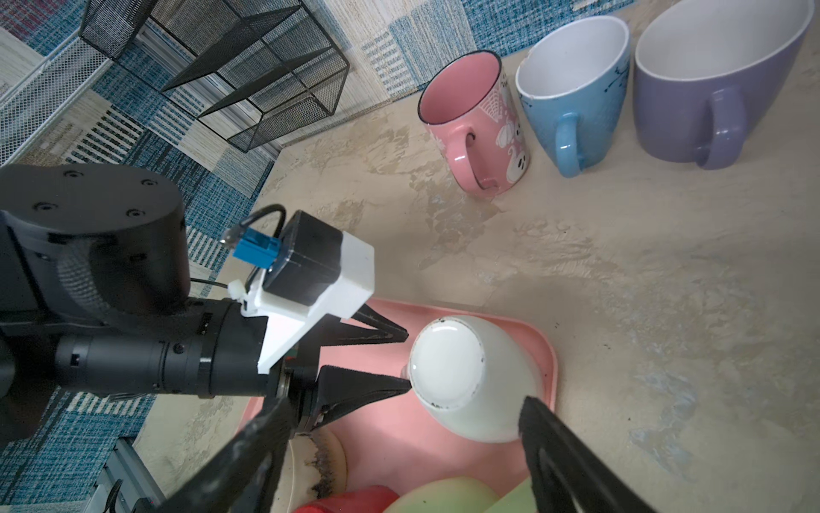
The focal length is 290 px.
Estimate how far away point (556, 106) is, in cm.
22.9
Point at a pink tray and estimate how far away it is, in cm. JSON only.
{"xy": [402, 453], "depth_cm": 27.2}
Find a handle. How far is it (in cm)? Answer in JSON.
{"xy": [730, 125], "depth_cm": 18.1}
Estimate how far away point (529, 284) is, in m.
0.278
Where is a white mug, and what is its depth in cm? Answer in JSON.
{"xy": [474, 376], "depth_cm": 16.4}
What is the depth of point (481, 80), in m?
0.294
